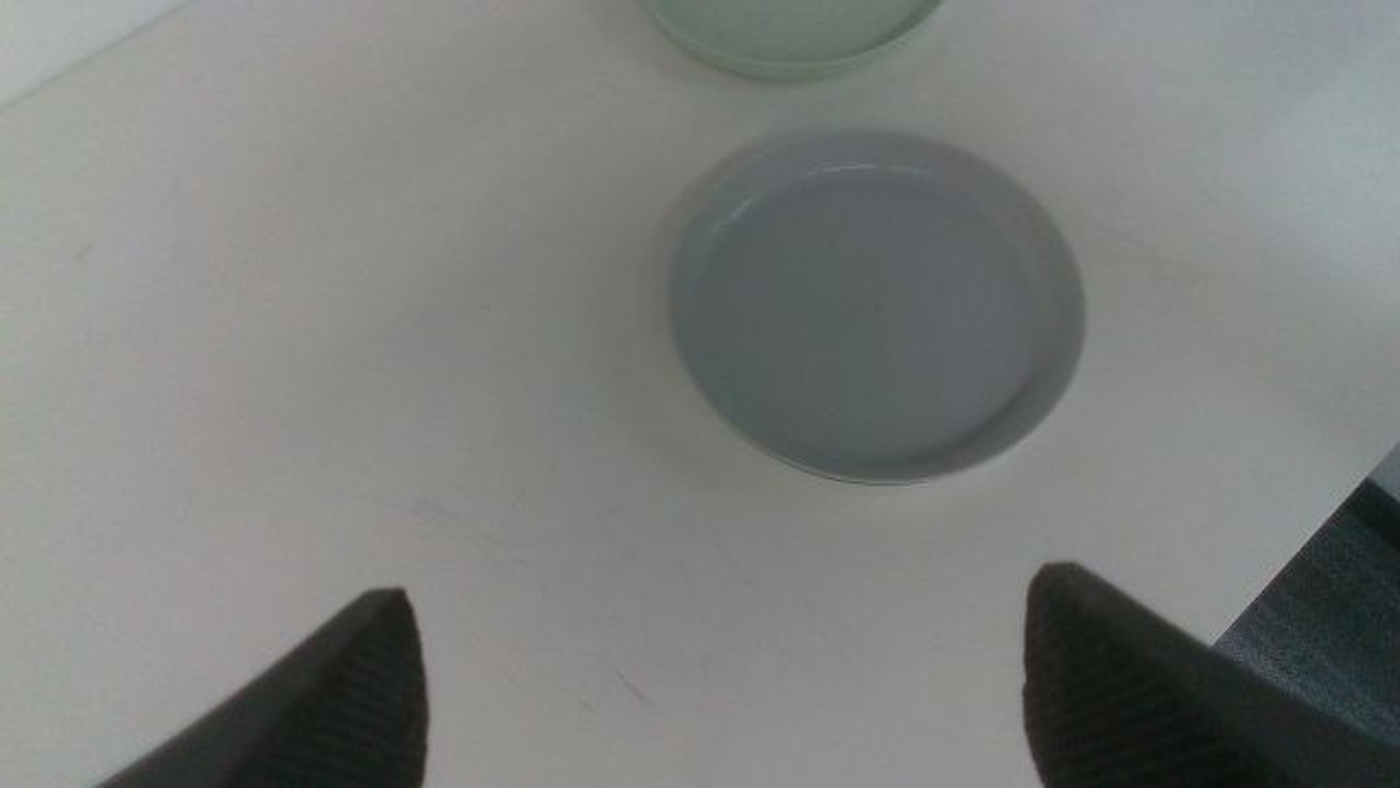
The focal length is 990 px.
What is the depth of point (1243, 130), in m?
0.489
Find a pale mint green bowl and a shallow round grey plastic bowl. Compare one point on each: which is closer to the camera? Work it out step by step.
Pale mint green bowl: at (771, 40), depth ≈ 53.5 cm
Shallow round grey plastic bowl: at (878, 296), depth ≈ 45.2 cm
Compare the depths: 45.2 < 53.5
Closer to the camera: shallow round grey plastic bowl
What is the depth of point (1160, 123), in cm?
49.4
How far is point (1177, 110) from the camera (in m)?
0.497
